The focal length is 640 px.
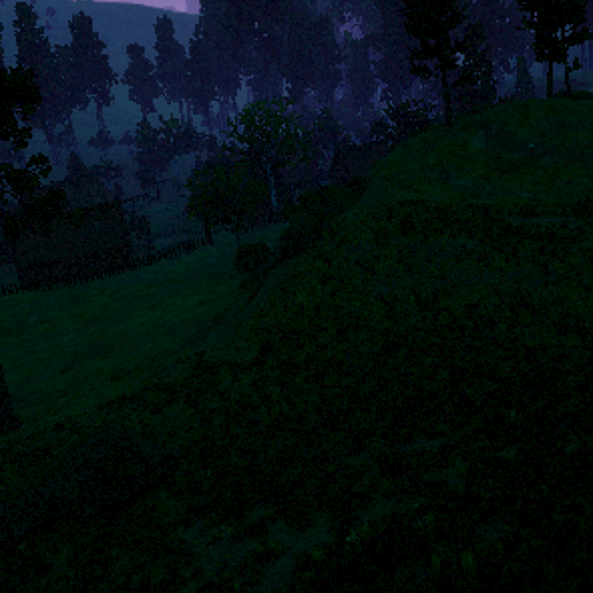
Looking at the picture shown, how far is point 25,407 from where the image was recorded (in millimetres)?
43955

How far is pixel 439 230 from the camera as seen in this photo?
3405 centimetres

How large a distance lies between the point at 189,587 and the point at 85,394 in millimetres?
27592

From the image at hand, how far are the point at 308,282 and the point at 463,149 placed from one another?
16806 mm

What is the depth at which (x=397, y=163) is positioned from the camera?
44.7 metres

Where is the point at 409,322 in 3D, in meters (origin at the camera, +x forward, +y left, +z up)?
(29.21, -5.21, -1.03)

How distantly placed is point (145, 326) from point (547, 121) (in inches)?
1359

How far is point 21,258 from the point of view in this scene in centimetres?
8092

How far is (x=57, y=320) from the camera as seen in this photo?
210ft

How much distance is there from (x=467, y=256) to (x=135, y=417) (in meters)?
18.1

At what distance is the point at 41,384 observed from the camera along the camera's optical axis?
156ft

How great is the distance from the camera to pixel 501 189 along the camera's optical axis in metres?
40.0

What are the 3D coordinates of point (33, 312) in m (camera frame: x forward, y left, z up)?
(65.11, 24.49, -0.91)

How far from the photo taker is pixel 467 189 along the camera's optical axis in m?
40.7

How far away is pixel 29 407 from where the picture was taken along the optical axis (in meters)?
43.7

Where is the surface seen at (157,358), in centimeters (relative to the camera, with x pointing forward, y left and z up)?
(4254, 839, -353)
